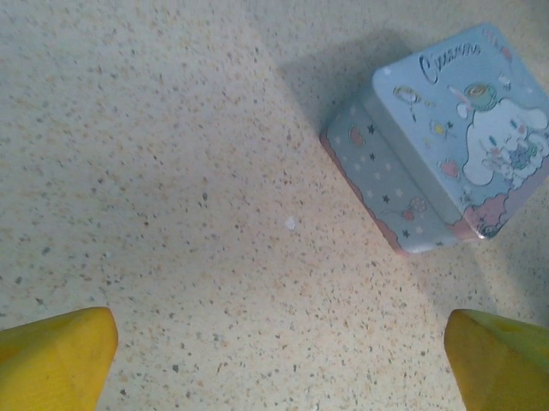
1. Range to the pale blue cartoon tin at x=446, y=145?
approx. 215mm
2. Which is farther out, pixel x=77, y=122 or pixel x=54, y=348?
pixel x=77, y=122
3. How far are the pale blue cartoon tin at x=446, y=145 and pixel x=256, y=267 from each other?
approx. 147mm
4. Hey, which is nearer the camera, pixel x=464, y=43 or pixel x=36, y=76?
pixel x=36, y=76
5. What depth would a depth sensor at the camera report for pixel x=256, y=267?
approx. 222mm
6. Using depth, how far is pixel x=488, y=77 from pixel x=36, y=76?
approx. 322mm
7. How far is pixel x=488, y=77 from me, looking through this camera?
approx. 257mm
